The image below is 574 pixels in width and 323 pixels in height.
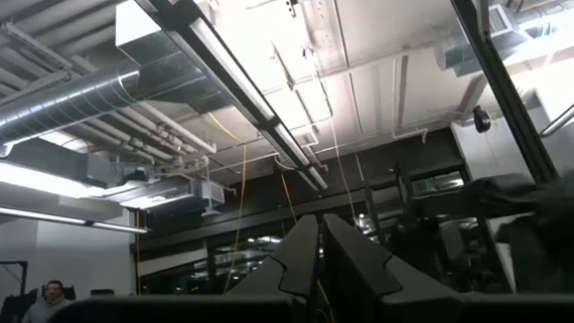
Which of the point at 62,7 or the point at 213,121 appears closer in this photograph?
the point at 62,7

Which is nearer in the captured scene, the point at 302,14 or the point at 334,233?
the point at 334,233

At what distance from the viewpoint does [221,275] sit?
4.707m

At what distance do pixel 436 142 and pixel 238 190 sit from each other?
2940 millimetres

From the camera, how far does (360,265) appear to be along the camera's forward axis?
69 millimetres

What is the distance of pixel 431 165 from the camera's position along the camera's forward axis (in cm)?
425.0

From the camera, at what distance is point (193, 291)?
4741mm

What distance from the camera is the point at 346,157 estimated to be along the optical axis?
4636mm

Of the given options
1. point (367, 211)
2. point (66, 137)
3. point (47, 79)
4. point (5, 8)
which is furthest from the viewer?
point (367, 211)

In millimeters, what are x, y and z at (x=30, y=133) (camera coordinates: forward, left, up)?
(2663, 2083, 229)

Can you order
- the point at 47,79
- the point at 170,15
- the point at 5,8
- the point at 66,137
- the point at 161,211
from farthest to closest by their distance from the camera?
the point at 161,211
the point at 66,137
the point at 47,79
the point at 5,8
the point at 170,15

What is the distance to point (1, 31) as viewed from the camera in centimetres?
224.6

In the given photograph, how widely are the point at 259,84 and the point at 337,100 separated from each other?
91.8cm

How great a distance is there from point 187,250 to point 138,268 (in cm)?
85.5

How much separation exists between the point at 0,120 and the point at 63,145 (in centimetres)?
93.0

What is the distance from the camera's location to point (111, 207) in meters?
4.713

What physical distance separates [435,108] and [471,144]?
73.2 cm

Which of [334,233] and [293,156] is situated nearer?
[334,233]

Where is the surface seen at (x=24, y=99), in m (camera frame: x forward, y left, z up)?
(2.552, 2.039, 0.485)

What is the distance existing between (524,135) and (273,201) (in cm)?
420.2

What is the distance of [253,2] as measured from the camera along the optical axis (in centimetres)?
183.1

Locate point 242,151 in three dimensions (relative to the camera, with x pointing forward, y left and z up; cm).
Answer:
(422.2, 57.4, 12.8)

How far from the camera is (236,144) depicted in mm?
4060
